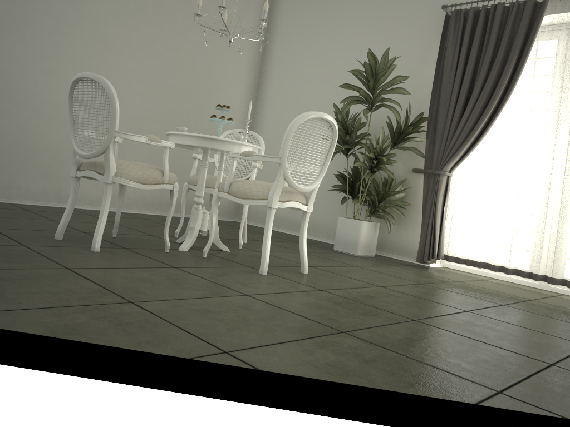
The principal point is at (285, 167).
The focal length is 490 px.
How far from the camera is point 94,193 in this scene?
5503 mm

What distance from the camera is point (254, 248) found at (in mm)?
4262

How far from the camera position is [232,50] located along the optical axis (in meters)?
6.77

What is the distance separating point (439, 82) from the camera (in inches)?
197

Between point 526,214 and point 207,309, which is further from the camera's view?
point 526,214

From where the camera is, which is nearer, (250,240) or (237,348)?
(237,348)

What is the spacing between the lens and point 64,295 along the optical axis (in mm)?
1893

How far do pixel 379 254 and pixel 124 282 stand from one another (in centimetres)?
361

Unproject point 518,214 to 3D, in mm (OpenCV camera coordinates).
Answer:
(2076, 420, 4369)

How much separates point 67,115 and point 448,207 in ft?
13.3

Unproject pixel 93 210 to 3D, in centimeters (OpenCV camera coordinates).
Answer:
(-211, 48, 543)

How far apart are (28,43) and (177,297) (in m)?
3.90

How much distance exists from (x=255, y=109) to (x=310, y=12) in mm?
1552

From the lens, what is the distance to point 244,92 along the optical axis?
22.9 feet

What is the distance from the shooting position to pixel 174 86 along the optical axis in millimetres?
6141

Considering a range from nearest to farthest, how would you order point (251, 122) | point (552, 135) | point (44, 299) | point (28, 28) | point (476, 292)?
point (44, 299) → point (476, 292) → point (552, 135) → point (28, 28) → point (251, 122)

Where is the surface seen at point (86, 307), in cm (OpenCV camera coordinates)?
(-72, 51, 178)

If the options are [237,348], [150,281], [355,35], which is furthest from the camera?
[355,35]

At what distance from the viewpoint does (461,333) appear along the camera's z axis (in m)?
2.27

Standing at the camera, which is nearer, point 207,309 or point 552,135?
point 207,309

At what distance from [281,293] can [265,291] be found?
0.09 m

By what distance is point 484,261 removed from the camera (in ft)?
15.0

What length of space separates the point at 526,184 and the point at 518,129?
1.70 feet
